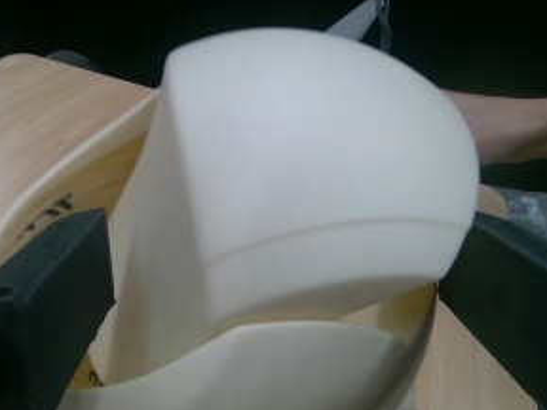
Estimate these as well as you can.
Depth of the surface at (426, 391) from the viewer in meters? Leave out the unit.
0.264

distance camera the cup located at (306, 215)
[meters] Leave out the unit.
0.080

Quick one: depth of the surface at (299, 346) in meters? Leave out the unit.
0.071

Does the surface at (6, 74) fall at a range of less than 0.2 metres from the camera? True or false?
False.

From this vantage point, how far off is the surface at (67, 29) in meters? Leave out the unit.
1.231

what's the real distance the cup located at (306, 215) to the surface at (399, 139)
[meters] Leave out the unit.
0.036

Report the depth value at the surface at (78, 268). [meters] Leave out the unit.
0.076

